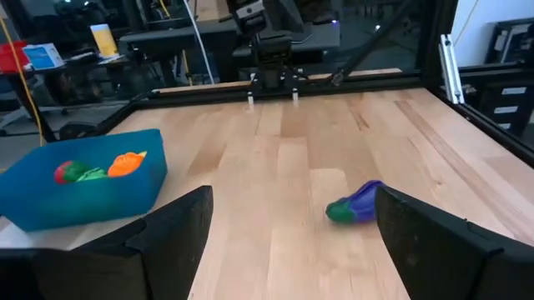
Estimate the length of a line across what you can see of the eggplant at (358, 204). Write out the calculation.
Actual size ≈ 3.1 cm
Opposite edges: (352, 194), (368, 221)
Size in pixels = sqrt((368 - 352)^2 + (221 - 194)^2) = 31 px
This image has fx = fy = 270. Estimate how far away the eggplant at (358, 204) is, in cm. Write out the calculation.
Depth = focal length * actual size / size in pixels = 270 * 3.1 / 31 = 27.0 cm
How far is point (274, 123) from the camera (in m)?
0.533
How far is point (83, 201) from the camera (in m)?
0.315
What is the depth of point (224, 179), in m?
0.390
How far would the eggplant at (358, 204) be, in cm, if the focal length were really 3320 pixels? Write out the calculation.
Depth = focal length * actual size / size in pixels = 3320 * 3.1 / 31 = 332.0 cm
